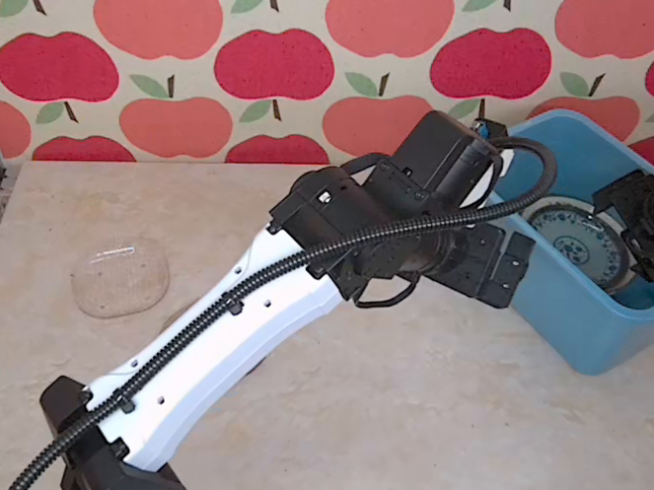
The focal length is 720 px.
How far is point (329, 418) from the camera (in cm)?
94.9
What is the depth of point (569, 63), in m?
1.12
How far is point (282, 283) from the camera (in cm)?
47.7
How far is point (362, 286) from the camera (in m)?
0.51
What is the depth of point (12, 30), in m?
1.08
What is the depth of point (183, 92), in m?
1.15
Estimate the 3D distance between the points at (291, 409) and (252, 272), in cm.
52.9
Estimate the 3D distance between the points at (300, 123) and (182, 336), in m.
0.77
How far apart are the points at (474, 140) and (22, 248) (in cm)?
83.3
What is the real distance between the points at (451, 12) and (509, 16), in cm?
8.6
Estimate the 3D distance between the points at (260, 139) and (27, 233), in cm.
41.3
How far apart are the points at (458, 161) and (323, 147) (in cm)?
73.4
